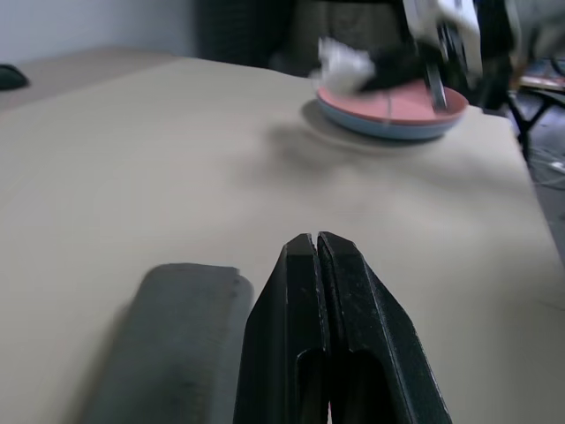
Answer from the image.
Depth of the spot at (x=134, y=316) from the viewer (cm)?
15.8 centimeters.
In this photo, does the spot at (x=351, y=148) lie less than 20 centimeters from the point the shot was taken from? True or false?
False.
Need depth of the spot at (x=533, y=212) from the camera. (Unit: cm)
30.0 centimeters.
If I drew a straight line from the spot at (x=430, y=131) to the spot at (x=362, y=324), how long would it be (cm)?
39.5 centimeters.
